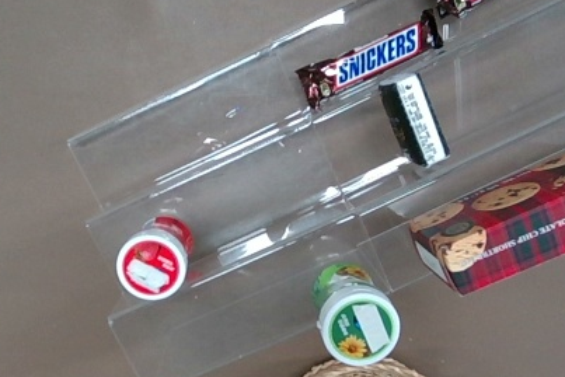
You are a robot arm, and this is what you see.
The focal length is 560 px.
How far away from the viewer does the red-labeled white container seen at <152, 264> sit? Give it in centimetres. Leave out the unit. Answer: 41.3
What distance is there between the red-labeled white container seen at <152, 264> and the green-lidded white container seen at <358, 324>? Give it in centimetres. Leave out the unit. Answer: 15.6
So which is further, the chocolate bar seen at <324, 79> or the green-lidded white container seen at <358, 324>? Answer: chocolate bar
